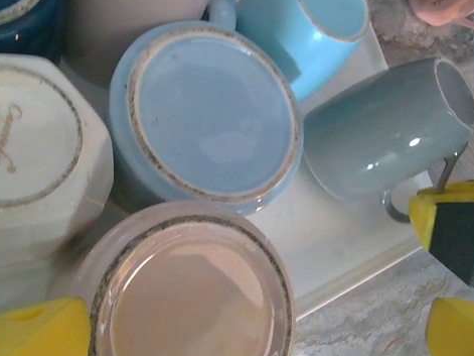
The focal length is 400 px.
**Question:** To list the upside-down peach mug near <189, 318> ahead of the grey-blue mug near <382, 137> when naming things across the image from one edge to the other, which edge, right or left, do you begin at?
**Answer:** Left.

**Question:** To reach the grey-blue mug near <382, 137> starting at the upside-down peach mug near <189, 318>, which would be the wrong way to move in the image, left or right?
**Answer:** Left.

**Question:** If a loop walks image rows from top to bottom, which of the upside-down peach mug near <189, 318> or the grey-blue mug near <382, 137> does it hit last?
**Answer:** The upside-down peach mug.

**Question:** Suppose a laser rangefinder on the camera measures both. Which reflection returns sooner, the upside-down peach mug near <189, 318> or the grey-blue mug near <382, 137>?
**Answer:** The upside-down peach mug.

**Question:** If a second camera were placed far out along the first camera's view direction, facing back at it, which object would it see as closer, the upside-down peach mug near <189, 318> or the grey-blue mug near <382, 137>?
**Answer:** The grey-blue mug.

